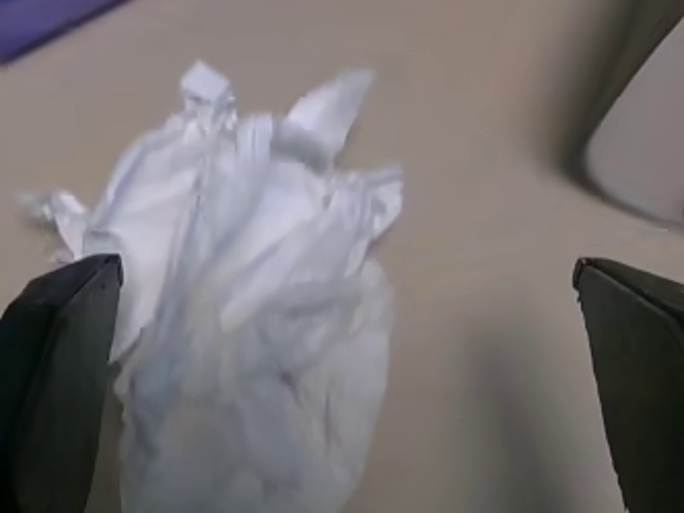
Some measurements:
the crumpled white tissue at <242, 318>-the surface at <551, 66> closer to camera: the crumpled white tissue at <242, 318>
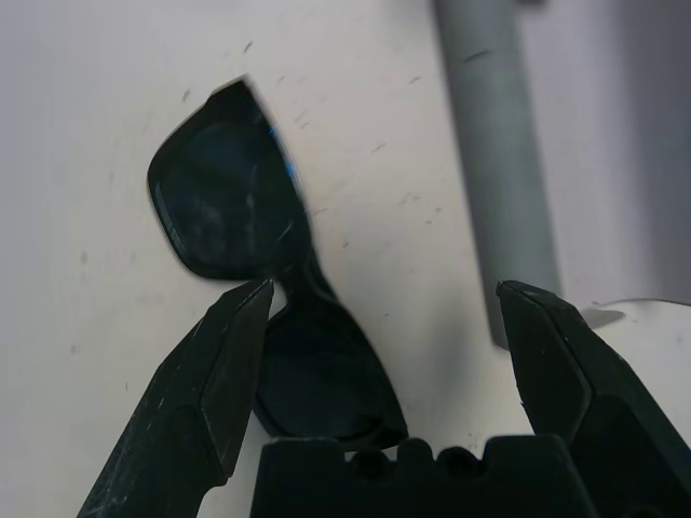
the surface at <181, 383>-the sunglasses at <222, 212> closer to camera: the surface at <181, 383>
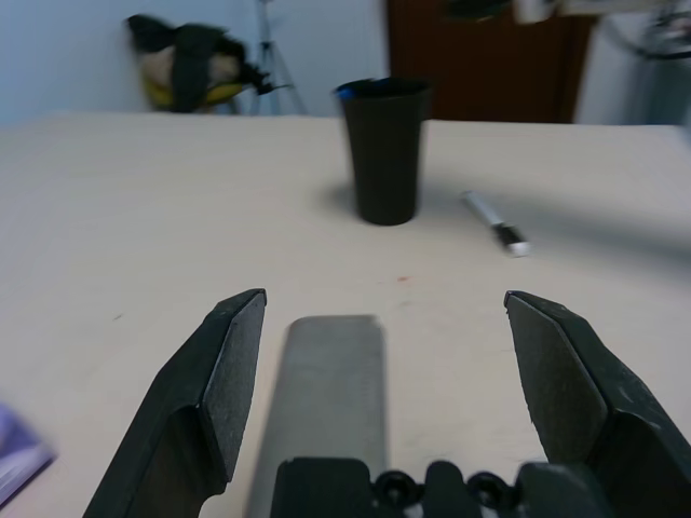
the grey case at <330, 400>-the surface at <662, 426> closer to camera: the surface at <662, 426>
